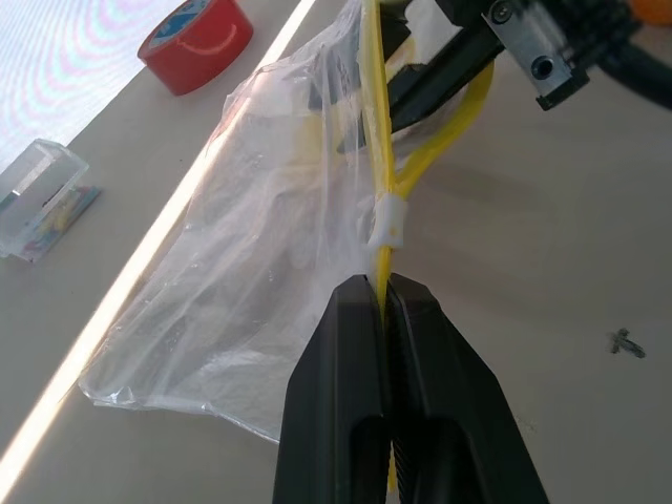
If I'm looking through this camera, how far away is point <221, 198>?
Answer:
24.4 cm
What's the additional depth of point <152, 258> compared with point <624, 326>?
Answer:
16.0 cm
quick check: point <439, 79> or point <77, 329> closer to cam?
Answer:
point <439, 79>
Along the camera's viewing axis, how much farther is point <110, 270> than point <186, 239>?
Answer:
3.9 cm
